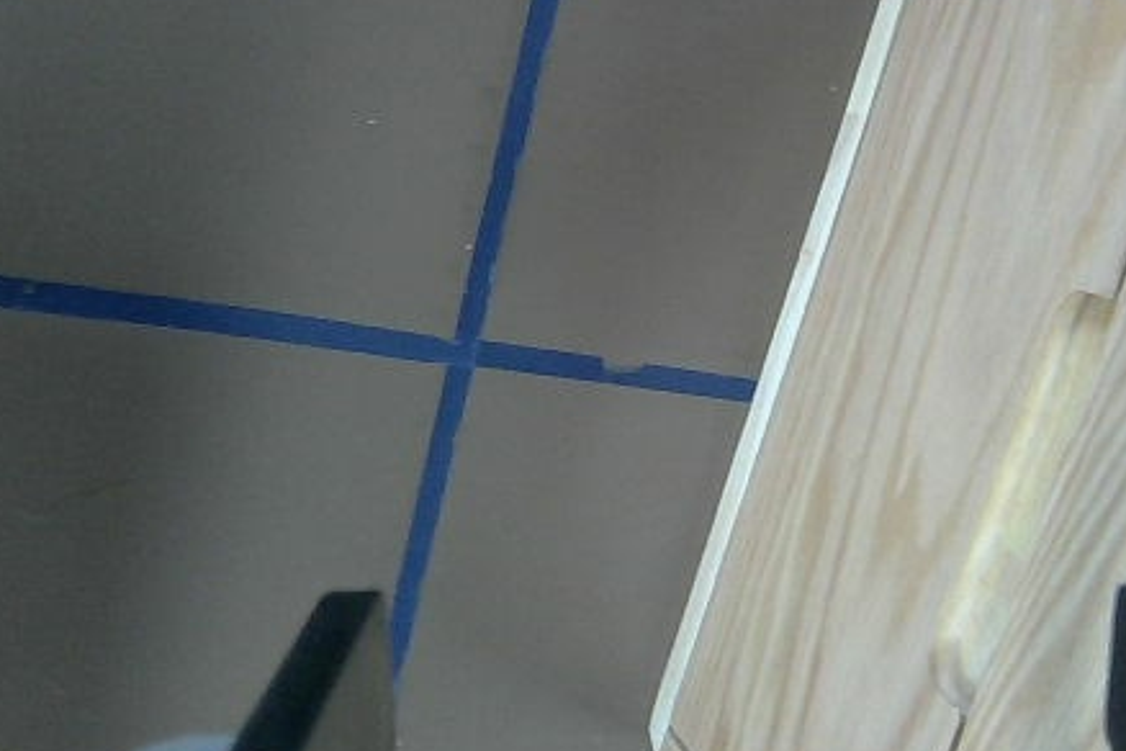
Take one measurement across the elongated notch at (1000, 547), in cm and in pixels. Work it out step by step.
Real size ≈ 12.0 cm
Edge pixels: (947, 697), (1090, 297)
Apparent size = √((1090 - 947)² + (697 - 297)²) = 425 px
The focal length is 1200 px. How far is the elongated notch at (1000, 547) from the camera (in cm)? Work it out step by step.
Depth = focal length × real size / apparent size = 1200 × 12.0 / 425 = 33.9 cm
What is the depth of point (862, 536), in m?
0.397
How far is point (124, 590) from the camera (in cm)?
40.2
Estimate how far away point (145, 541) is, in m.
0.400
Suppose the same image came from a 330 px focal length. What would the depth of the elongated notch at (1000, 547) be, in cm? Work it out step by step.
Depth = focal length × real size / apparent size = 330 × 12.0 / 425 = 9.3 cm
